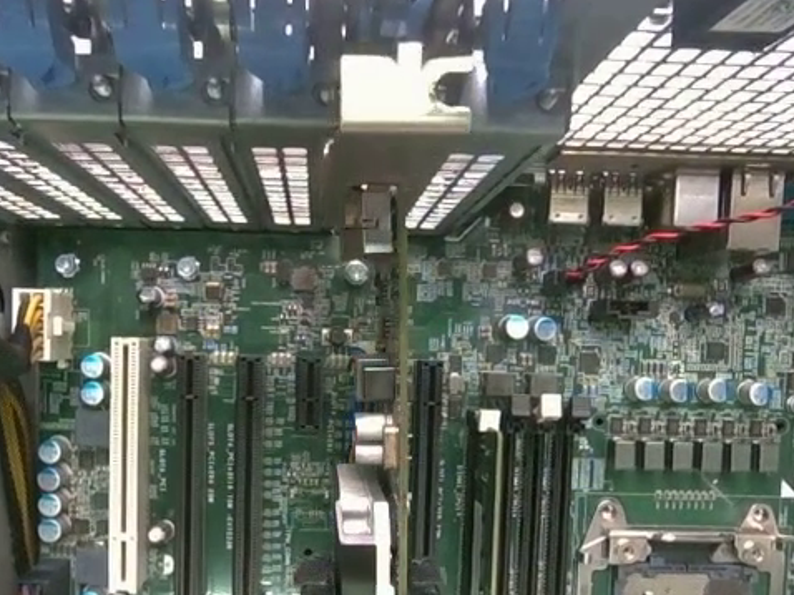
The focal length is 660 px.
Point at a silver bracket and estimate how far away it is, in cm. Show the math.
Position in the image: (386, 108)
Endpoints: (411, 42), (411, 132)
Size in the image = 132 - 42 = 90 px
Actual size ≈ 1.5 cm
Depth = focal length × actual size / size in the image = 660 × 1.5 / 90 = 11.0 cm
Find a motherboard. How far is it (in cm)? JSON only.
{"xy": [284, 306], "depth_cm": 22.8}
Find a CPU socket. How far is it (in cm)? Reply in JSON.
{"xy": [673, 574], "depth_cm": 23.2}
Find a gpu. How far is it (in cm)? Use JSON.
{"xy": [364, 547], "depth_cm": 13.3}
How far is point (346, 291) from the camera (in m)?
0.229
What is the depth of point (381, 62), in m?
0.116
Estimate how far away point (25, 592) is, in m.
0.205
